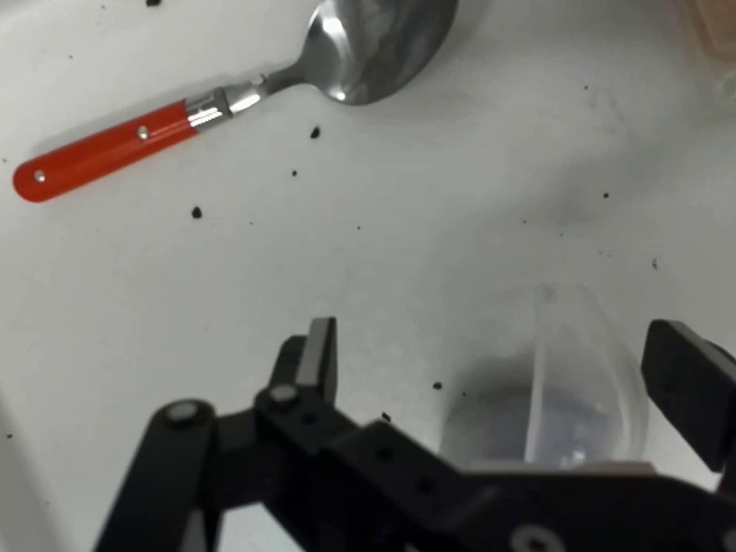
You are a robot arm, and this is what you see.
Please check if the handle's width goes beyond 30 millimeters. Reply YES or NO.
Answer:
NO
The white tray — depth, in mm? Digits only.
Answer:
252
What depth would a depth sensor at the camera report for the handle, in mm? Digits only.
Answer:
225
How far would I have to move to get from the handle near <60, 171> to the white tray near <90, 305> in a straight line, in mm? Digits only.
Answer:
61
